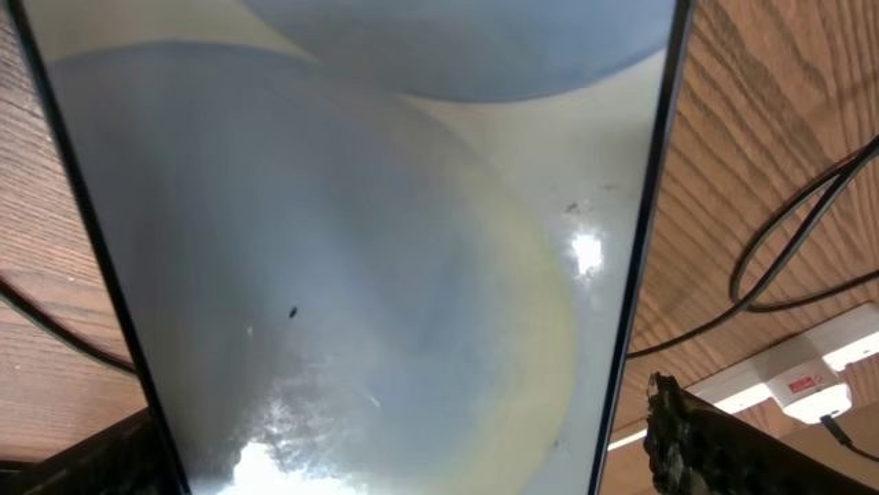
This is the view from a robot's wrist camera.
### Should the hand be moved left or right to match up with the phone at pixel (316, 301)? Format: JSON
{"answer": "left"}

